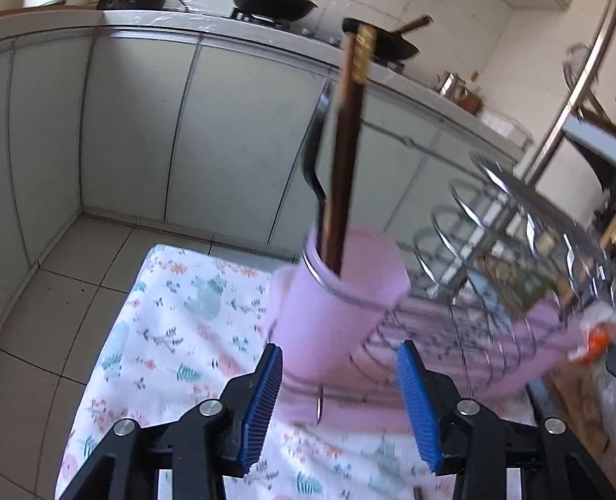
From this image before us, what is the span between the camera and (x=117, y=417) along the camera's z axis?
0.18 metres

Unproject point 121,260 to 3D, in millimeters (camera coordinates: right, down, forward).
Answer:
(-630, 25, 891)

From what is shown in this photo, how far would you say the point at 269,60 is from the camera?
732mm

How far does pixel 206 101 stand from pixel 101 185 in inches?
19.42

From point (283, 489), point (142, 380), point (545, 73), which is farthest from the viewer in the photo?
point (545, 73)

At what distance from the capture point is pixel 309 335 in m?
0.18

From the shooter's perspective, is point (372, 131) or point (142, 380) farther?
point (372, 131)

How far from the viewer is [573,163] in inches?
26.90

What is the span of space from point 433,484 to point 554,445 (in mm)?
246

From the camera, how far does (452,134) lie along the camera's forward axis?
2.885ft

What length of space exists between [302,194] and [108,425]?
89.8cm

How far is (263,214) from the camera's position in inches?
40.93

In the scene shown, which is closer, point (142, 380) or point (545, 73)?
point (142, 380)

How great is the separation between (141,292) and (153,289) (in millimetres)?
14

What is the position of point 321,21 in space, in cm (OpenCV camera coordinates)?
(2.7, -101.8, 107.6)

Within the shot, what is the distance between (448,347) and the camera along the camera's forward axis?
0.30m

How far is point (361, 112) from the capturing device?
0.485 ft

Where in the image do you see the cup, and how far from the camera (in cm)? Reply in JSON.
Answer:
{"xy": [346, 302], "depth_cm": 14.8}
